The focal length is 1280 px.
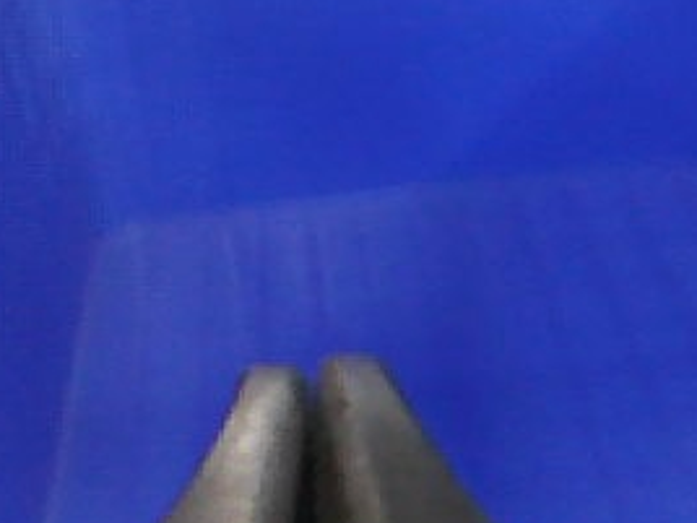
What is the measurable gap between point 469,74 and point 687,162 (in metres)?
0.100

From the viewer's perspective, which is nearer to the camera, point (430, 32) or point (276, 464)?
point (276, 464)

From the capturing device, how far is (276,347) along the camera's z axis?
1.527ft

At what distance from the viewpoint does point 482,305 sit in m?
0.477

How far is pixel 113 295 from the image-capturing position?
1.611ft

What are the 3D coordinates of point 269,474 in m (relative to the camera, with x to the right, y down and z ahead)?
(-0.006, 0.016, 0.097)

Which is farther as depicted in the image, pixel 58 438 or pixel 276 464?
pixel 58 438

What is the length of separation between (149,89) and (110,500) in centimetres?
15.6

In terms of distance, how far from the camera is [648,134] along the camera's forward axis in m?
0.510

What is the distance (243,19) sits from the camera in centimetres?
46.7

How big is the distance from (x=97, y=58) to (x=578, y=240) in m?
0.196

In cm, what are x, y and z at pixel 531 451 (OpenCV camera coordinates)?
(5.8, 5.9, 41.6)

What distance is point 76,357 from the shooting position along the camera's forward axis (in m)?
0.462

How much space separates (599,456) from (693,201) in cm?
14.4

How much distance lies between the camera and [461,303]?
0.477 m

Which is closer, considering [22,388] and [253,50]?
[22,388]

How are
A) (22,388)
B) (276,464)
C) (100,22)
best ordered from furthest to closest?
(100,22)
(22,388)
(276,464)

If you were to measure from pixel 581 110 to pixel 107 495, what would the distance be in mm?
231

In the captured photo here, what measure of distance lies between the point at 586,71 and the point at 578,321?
0.098 meters

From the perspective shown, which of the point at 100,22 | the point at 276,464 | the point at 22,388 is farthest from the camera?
the point at 100,22

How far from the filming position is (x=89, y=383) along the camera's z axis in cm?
45.5

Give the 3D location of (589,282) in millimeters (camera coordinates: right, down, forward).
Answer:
(89, 7, 482)

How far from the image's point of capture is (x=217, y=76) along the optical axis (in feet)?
1.577
